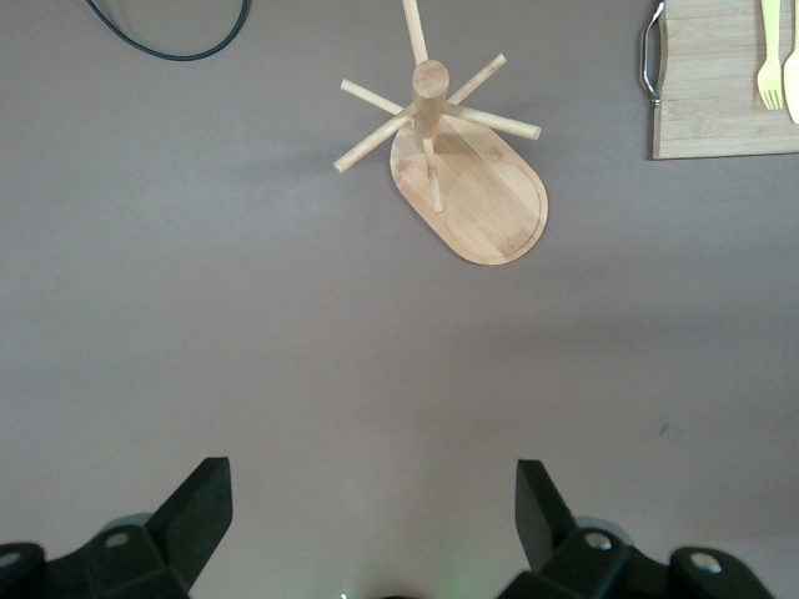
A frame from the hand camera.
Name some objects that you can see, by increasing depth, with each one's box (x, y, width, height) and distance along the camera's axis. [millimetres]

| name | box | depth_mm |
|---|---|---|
| wooden cutting board | [653, 0, 146, 158] | 557 |
| yellow utensil | [757, 0, 26, 110] | 557 |
| wooden mug rack | [335, 0, 213, 265] | 591 |

